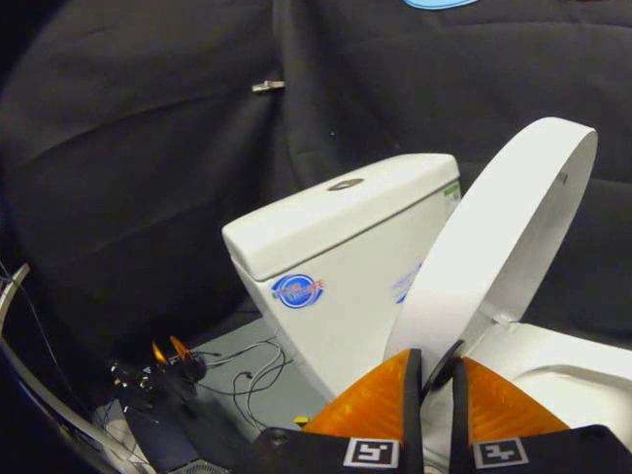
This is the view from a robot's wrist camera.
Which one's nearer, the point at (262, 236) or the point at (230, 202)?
point at (262, 236)

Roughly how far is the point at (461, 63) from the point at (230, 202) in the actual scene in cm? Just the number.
95.4

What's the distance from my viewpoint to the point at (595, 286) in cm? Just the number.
55.3

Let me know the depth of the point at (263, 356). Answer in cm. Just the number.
107.8

